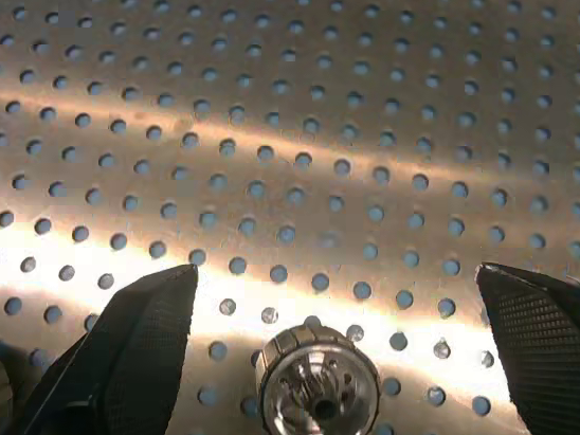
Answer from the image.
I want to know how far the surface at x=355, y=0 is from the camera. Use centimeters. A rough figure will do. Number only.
20
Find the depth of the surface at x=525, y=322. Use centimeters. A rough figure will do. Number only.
8
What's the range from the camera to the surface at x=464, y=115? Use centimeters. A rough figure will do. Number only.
18
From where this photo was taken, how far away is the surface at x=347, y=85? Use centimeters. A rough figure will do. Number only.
19
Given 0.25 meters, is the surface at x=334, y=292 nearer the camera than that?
Yep
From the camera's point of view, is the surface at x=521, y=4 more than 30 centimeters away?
Nope
